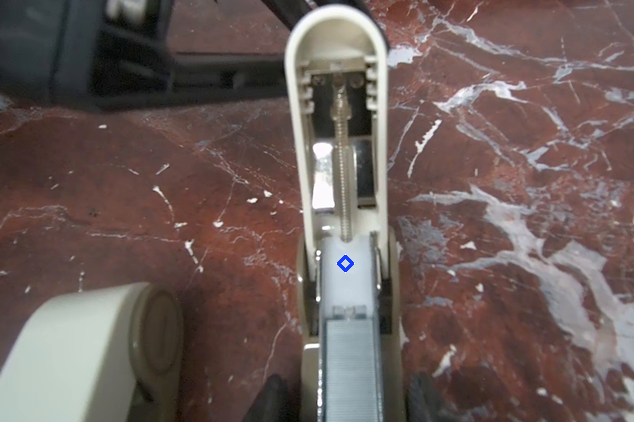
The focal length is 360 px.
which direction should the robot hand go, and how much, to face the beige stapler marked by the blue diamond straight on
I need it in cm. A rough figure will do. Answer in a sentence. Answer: Aiming the tool tip at the beige stapler marked by the blue diamond without moving forward requires 0 centimetres to the right and 3 centimetres up.
